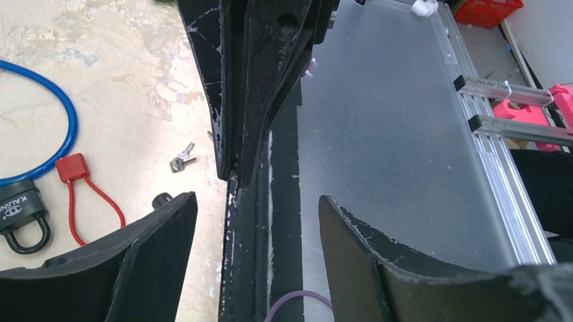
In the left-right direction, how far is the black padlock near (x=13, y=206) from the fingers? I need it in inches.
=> Left 11.9 inches.
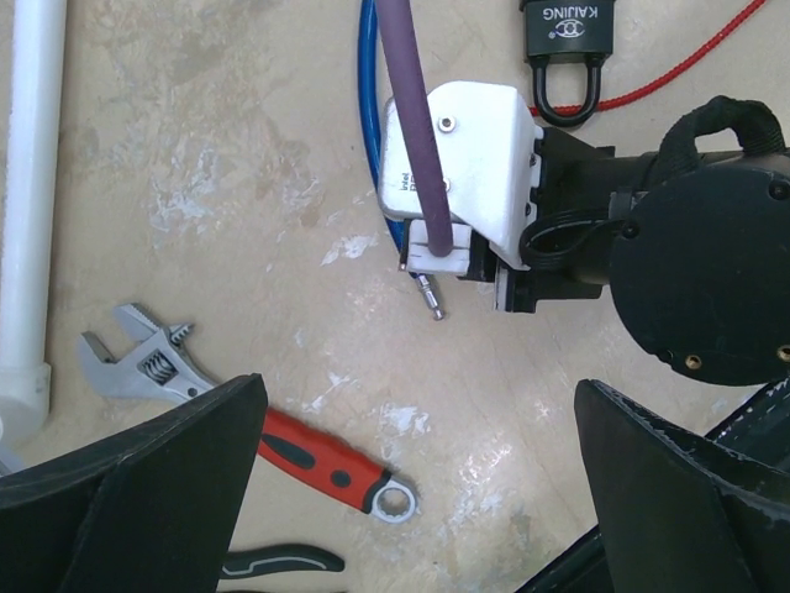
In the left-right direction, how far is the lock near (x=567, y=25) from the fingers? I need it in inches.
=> Right 3.1 inches.
